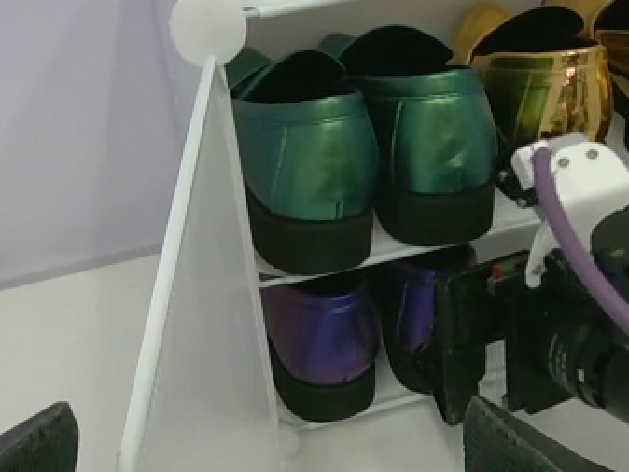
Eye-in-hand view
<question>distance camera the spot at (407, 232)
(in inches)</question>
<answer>~18.6 in</answer>
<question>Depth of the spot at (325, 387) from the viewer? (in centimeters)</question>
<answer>~51.9 cm</answer>
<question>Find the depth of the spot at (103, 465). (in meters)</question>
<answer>~0.535 m</answer>
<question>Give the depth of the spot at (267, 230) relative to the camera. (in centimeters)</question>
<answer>~45.0 cm</answer>
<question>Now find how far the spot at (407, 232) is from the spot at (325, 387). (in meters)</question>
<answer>~0.129 m</answer>
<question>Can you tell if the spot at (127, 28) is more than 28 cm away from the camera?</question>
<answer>yep</answer>
